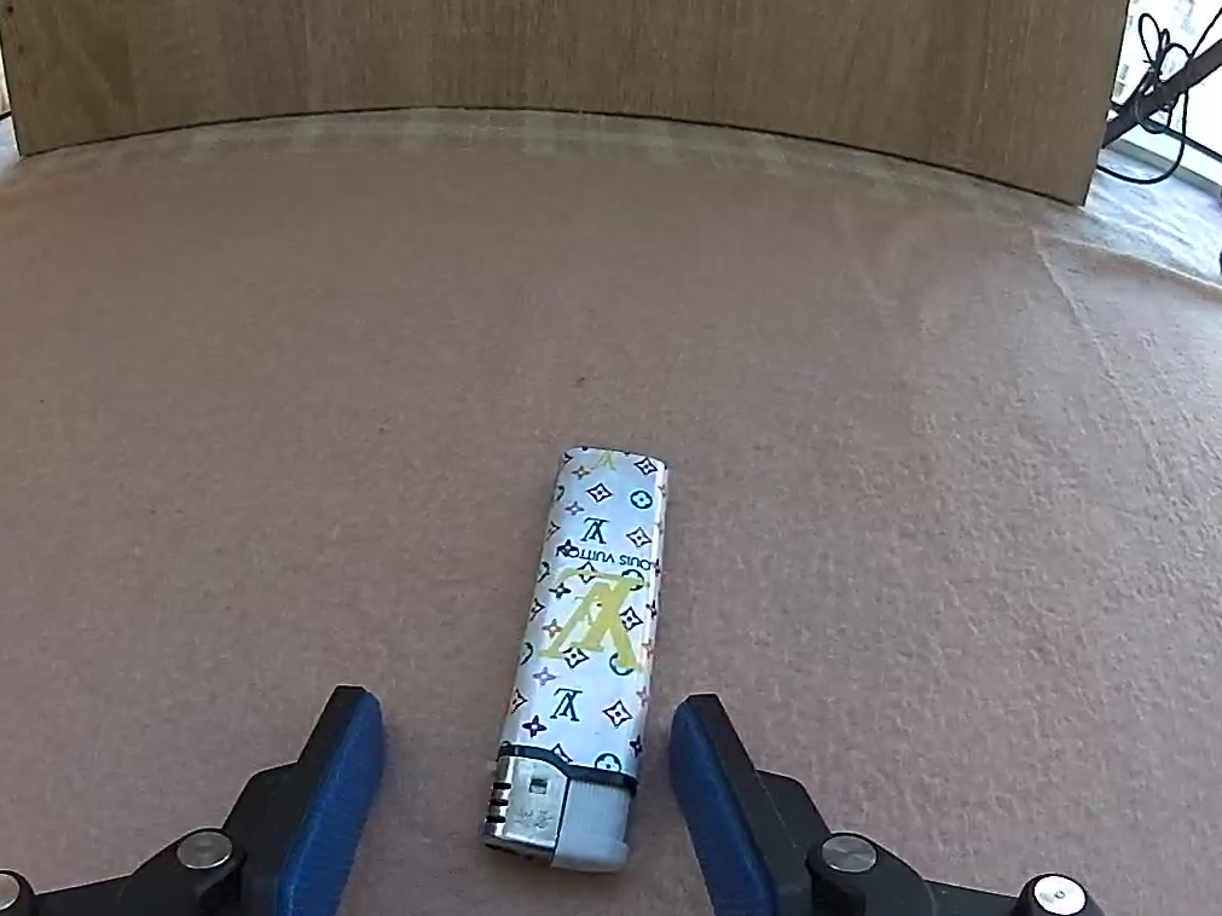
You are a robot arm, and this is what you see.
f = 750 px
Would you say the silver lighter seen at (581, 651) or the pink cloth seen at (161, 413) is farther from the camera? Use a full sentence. Between the silver lighter seen at (581, 651) and the pink cloth seen at (161, 413), the one lying at greater depth is the pink cloth.
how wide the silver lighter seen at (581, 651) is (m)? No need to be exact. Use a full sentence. The real-world width of the silver lighter seen at (581, 651) is close to 0.02 m.
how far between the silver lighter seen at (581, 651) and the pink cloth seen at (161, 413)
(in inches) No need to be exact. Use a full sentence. The segment joining the silver lighter seen at (581, 651) and the pink cloth seen at (161, 413) has a length of 5 in.
